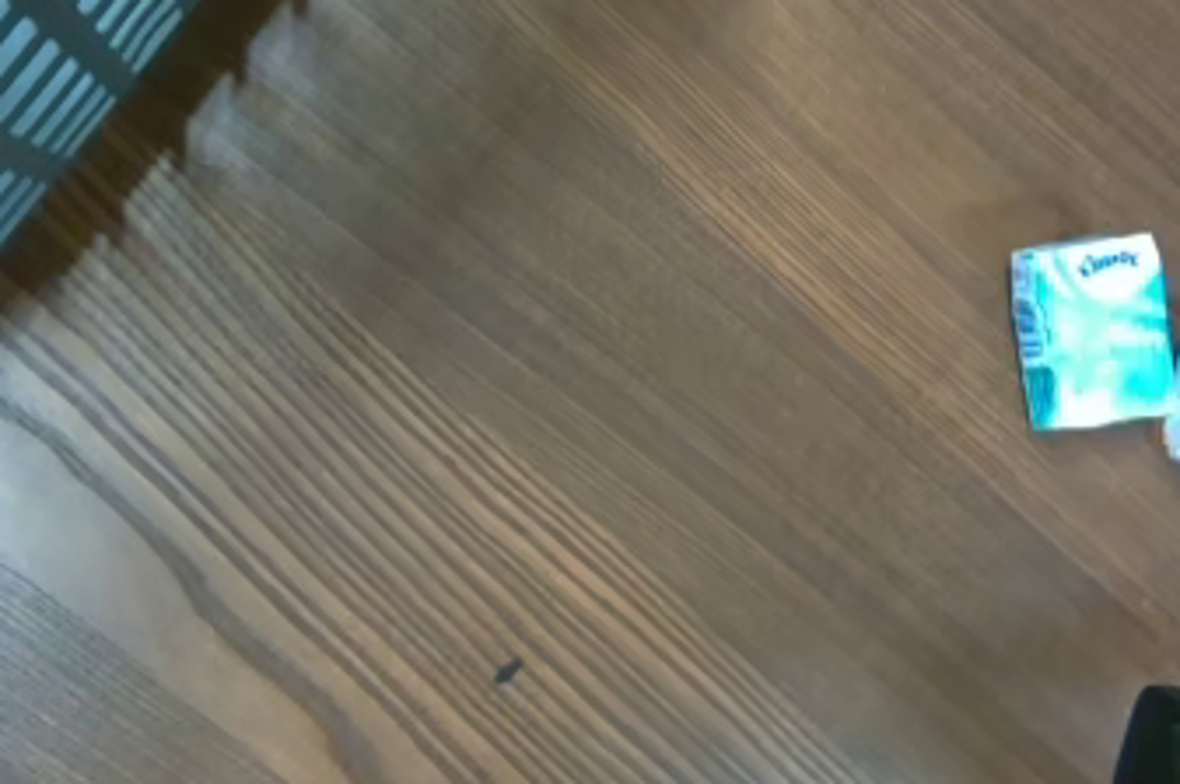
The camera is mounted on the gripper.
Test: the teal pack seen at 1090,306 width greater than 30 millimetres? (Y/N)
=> Y.
